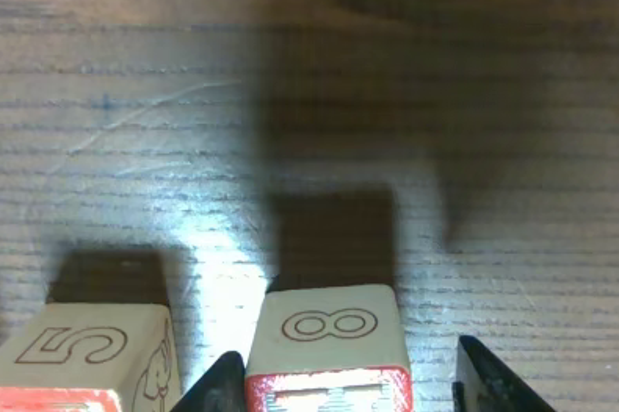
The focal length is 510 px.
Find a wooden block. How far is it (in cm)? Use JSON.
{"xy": [71, 392], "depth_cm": 9.1}
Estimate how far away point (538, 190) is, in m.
0.110
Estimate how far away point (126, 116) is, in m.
0.105
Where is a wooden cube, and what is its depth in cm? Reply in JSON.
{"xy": [329, 368], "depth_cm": 9.1}
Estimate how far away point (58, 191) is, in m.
0.110
